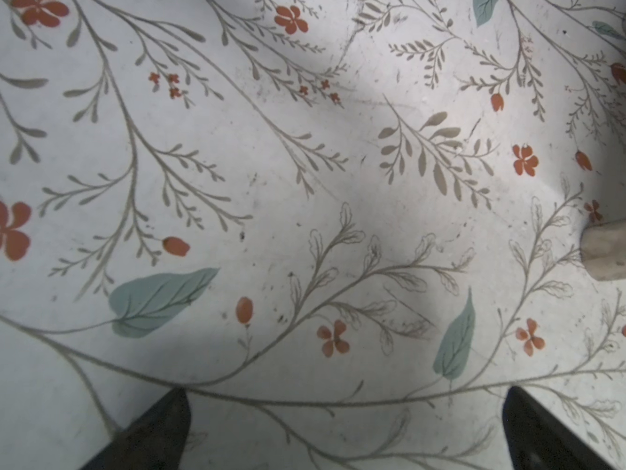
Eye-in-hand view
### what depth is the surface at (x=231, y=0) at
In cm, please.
13.7 cm

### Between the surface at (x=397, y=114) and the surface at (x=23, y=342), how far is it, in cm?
15.1 cm

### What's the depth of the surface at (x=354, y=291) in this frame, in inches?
4.8 in

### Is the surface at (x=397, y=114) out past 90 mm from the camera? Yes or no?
yes

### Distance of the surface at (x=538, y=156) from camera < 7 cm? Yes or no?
no

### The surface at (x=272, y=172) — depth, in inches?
4.9 in

